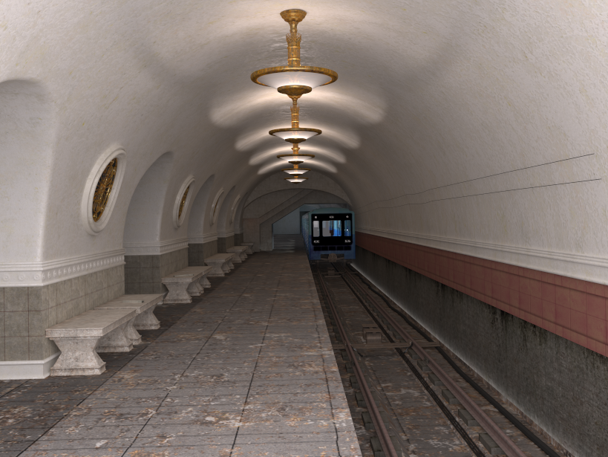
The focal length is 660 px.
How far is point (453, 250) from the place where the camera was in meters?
12.0

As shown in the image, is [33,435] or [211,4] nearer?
[33,435]

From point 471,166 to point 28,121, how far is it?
610cm

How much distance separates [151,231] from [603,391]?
29.7 feet

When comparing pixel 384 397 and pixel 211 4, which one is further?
pixel 384 397

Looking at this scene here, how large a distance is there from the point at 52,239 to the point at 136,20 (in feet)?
8.70

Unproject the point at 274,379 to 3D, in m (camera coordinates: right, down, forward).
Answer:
(-0.30, 1.54, 6.79)

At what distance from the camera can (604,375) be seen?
20.9 feet

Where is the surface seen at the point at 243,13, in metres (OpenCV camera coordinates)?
(-0.68, -2.40, 7.31)

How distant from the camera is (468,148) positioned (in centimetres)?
944

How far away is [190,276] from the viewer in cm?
1353

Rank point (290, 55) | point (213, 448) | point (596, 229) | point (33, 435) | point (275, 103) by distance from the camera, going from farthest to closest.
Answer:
point (275, 103) → point (290, 55) → point (596, 229) → point (33, 435) → point (213, 448)

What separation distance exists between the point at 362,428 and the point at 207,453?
405 centimetres

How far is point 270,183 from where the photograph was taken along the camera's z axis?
3160cm

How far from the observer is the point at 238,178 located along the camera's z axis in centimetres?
2310

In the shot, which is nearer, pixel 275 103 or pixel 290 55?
pixel 290 55

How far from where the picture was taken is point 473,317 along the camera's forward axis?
1118cm

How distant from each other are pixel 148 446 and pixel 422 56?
5.43 metres

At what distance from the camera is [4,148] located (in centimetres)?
670

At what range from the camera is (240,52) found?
8866 mm

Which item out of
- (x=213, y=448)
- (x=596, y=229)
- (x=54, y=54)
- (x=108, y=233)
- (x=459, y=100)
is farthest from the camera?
(x=108, y=233)

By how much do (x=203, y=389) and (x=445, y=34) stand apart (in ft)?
14.4

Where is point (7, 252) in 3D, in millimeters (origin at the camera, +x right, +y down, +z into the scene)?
(-3131, 249, 7067)
